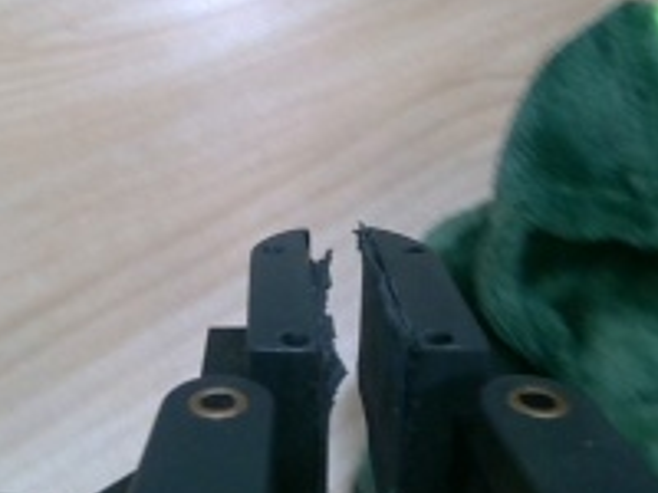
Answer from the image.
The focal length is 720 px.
Say the depth of the surface at (472, 175).
Answer: 25.2 cm.
Tell me: the surface at (508, 14) or the surface at (452, 142), which is nearer the camera?
Answer: The surface at (452, 142).
Say the depth of the surface at (554, 419).
Answer: 6.9 cm.
distance from camera to the surface at (149, 64)?
Answer: 25.8 cm.
camera to the surface at (547, 297) distance pls
Answer: 16.2 cm.
